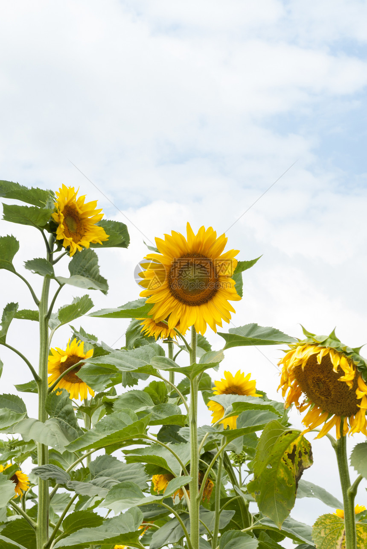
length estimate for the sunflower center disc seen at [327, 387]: 0.13m
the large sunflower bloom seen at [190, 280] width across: 0.20m
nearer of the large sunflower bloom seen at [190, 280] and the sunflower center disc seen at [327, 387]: the sunflower center disc
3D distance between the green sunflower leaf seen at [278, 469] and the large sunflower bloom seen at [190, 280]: 0.43m
